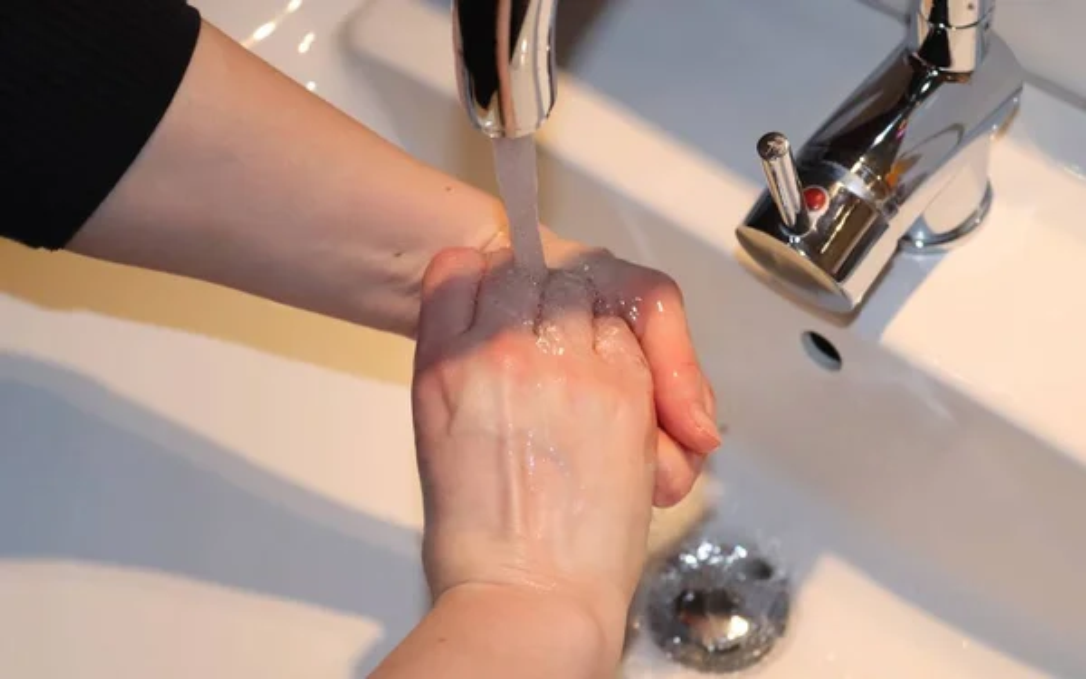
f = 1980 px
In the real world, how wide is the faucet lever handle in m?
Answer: 0.012 m.
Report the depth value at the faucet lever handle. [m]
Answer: 0.785 m.
